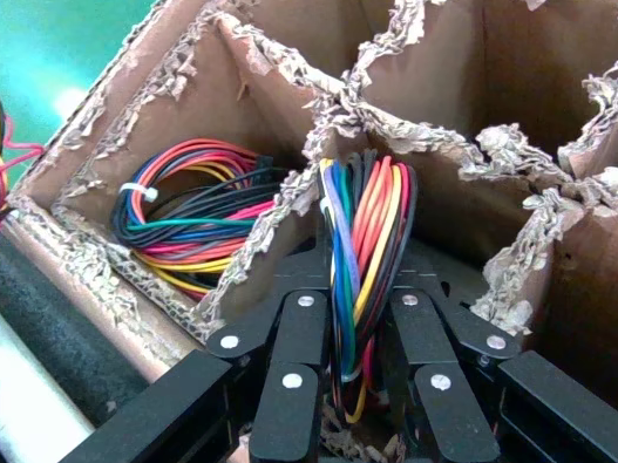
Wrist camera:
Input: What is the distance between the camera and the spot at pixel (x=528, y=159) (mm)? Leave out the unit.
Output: 149
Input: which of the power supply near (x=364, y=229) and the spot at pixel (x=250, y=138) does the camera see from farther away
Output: spot at pixel (x=250, y=138)
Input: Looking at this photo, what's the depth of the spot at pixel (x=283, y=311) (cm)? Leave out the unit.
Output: 11.8
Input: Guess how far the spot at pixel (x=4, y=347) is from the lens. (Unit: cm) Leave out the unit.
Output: 20.5
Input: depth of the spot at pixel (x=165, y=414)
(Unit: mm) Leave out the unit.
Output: 87
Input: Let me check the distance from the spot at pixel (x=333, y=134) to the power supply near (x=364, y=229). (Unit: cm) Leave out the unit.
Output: 5.8
